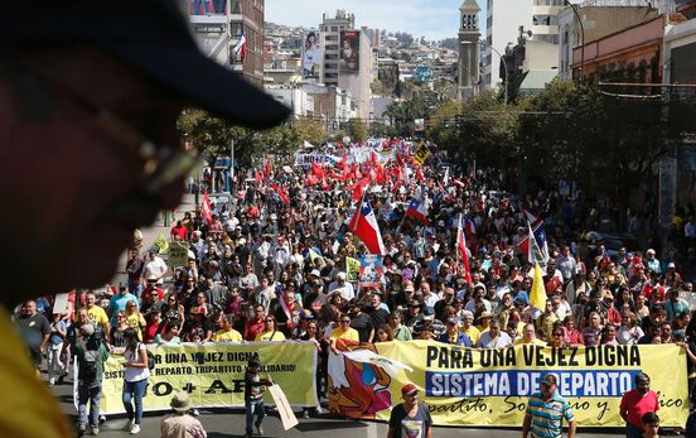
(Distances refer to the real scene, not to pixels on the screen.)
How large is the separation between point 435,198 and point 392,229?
12.6m

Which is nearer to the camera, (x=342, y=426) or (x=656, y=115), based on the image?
(x=342, y=426)

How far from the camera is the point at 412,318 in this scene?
16.5m

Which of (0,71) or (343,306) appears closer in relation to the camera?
(0,71)

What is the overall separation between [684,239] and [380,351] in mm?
20422

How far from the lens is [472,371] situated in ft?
45.1

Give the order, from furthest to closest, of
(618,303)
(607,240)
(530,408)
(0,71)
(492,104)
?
(492,104) > (607,240) > (618,303) > (530,408) > (0,71)

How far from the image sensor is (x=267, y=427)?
1404 centimetres

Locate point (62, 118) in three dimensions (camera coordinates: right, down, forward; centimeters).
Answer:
(-27, -9, 101)

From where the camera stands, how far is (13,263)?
3.40 ft

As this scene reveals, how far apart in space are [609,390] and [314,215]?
22118 millimetres

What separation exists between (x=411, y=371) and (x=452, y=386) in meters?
0.56

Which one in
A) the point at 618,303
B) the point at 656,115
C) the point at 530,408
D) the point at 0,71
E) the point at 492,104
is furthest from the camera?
the point at 492,104

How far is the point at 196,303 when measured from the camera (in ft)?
57.1

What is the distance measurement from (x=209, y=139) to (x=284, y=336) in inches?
872

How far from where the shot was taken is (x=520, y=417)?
1380 cm

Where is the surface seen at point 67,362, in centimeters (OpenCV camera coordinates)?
(-412, 211, 1601)

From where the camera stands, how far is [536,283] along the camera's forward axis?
1637 cm

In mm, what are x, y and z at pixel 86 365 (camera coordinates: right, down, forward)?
(-3230, 1806, 13464)

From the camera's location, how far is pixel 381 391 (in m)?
14.0

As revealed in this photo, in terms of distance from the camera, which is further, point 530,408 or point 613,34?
point 613,34

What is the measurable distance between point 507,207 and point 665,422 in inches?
898

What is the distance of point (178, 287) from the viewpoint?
781 inches
